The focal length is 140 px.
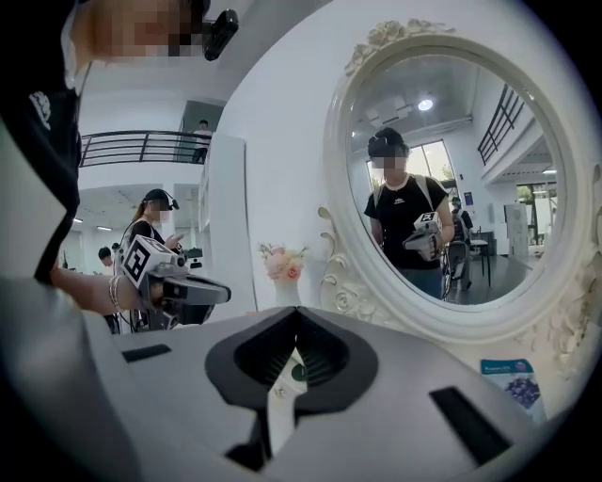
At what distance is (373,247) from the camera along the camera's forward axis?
0.889 ft

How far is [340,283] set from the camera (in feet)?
1.09

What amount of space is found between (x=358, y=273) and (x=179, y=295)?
32.4 centimetres

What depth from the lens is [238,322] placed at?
2.95 inches

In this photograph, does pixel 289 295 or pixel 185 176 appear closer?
pixel 289 295

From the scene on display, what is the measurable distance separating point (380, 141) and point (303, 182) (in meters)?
0.29

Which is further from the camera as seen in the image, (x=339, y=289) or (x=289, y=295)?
(x=289, y=295)

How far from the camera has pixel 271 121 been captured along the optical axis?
2.073 ft

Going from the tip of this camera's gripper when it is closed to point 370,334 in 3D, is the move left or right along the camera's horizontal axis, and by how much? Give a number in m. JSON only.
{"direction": "right", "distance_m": 0.043}

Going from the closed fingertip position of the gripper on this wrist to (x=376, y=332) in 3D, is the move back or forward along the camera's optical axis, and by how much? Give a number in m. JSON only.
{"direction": "back", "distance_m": 0.045}

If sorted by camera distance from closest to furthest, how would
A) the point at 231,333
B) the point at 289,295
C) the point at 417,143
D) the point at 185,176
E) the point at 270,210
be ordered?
the point at 231,333 < the point at 417,143 < the point at 289,295 < the point at 270,210 < the point at 185,176

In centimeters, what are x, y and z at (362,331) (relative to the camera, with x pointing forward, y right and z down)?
(6.4, 3.4, 4.9)

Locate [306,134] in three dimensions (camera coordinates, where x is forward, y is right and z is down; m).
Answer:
(0.441, 0.026, -0.375)

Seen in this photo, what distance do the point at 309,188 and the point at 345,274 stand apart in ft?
1.03

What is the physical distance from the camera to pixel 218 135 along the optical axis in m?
0.84

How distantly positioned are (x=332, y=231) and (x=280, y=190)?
15.15 inches

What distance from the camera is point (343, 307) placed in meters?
0.30

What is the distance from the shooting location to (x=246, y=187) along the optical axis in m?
0.95

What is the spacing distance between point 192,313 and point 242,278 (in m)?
0.76

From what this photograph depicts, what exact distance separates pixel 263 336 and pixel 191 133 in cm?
436.7

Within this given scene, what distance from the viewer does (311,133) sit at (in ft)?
1.38

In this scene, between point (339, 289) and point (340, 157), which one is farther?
point (339, 289)

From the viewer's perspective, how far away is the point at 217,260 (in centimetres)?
81.9

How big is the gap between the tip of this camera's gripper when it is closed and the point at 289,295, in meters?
0.30

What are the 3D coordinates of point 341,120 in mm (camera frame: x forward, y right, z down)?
(275, 103, -282)

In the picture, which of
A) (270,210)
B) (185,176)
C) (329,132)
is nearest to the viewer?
(329,132)

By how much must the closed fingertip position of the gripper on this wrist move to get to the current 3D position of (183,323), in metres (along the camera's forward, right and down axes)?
(0.083, -0.197, 0.097)
